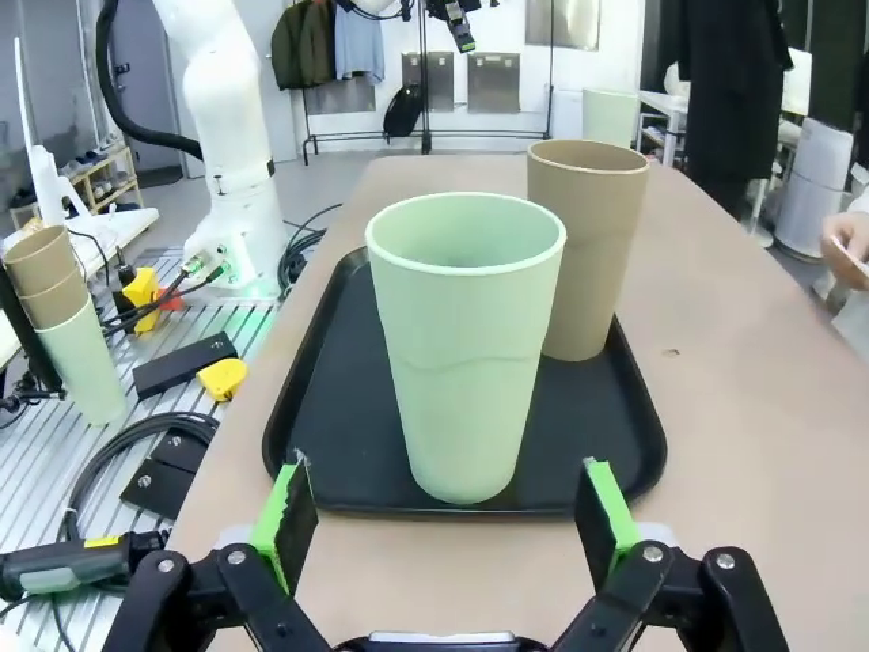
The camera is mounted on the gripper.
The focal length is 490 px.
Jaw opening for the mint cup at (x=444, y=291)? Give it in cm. I'd put it at 7.3 centimetres.
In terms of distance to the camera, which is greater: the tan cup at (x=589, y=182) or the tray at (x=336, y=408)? the tray
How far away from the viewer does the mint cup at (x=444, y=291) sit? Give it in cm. It's roughly 18.1 centimetres from the lens.
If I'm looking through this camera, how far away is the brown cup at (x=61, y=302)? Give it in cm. About 42.2 centimetres from the camera.
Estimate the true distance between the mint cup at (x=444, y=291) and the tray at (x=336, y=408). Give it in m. Close to 0.195 metres.
